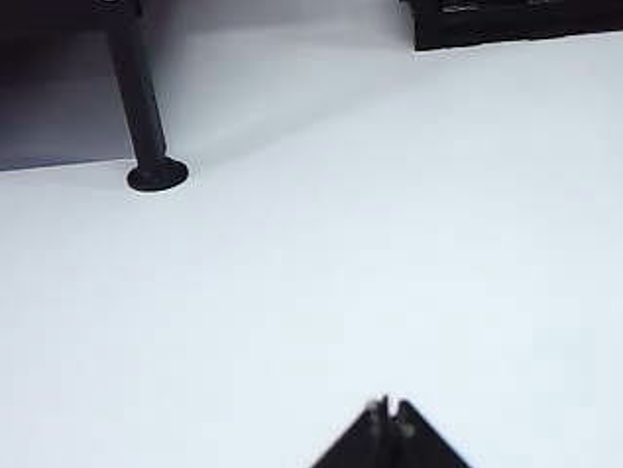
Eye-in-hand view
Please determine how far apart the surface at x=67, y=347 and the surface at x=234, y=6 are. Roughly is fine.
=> Straight line: 39 centimetres.
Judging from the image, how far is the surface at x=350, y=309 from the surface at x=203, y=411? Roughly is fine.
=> Estimated: 7 centimetres.
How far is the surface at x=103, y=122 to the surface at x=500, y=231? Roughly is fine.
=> 24 centimetres
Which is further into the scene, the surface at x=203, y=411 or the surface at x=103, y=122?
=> The surface at x=103, y=122 is further.
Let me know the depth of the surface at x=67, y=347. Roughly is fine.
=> Maybe 33 centimetres.
